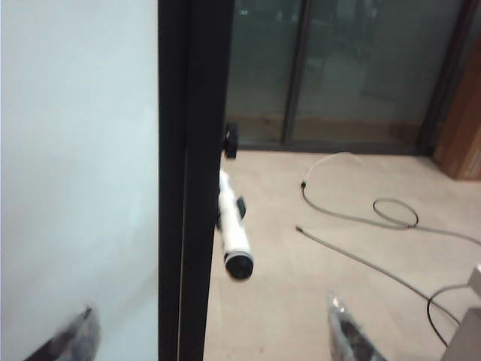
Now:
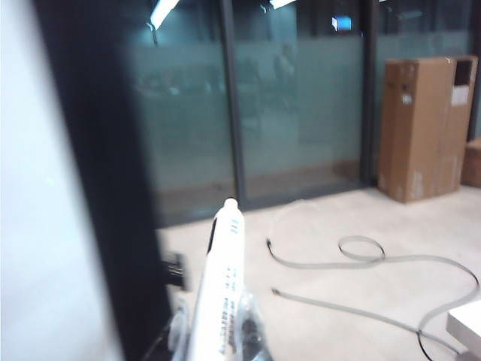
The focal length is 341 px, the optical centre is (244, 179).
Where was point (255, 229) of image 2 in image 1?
[293, 169]
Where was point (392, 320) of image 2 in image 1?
[406, 282]
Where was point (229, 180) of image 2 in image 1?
[279, 116]
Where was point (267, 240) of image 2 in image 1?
[303, 182]
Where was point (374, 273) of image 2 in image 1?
[402, 237]
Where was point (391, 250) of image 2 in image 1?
[426, 221]
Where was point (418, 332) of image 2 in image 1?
[429, 300]
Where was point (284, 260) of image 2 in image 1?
[314, 204]
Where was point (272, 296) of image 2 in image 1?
[294, 232]
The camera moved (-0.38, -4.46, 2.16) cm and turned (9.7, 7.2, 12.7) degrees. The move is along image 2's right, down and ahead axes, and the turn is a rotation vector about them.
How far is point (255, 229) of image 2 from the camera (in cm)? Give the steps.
Match in image 1: (293, 169)
Lens distortion: small
With the camera's turn undone = (293, 169) rotated by (-9.7, -7.2, -12.7) degrees = (253, 221)
Parallax in y = 221 − 229 = -8 px, too small to triangulate
Depth by eye ≈ 222.0 cm
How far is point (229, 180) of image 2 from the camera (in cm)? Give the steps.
Match in image 1: (279, 116)
Lens distortion: small
With the camera's turn undone = (279, 116) rotated by (-9.7, -7.2, -12.7) degrees = (228, 173)
Parallax in y = 173 − 180 = -7 px, too small to triangulate
Depth by eye ≈ 233.8 cm
